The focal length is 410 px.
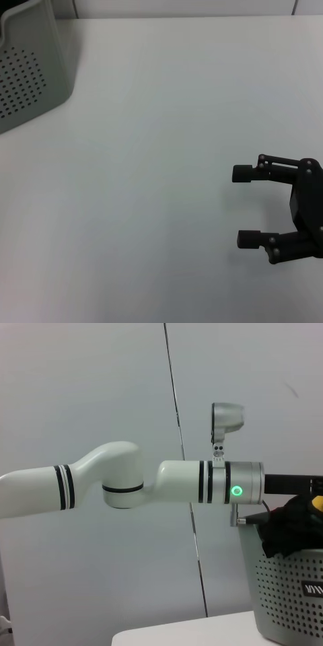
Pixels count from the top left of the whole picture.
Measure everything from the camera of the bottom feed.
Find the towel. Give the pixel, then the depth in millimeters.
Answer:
(298, 524), 562 millimeters

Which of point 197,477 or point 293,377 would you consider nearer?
point 197,477

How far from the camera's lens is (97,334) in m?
0.823

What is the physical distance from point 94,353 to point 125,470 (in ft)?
1.294

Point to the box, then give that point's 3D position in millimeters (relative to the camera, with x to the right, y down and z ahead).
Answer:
[315, 591], at (204, 142, 546)

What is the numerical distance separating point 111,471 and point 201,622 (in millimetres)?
402

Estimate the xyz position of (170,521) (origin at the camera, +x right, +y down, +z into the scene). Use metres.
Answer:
(0.019, 0.076, 0.829)

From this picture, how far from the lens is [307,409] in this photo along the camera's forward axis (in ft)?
2.782

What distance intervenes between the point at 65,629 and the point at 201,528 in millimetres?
337

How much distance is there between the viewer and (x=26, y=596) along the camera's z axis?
0.814 meters

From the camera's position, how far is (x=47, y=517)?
0.817 m

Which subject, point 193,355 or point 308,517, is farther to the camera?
point 193,355

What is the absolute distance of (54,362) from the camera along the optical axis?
2.691ft

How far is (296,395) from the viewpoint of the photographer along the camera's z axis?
0.845 metres

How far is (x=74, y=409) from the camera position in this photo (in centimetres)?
82.1

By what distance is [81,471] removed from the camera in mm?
512

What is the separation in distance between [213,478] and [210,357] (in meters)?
0.397

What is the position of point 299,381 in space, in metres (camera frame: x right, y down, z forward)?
(0.283, -0.212, 0.844)
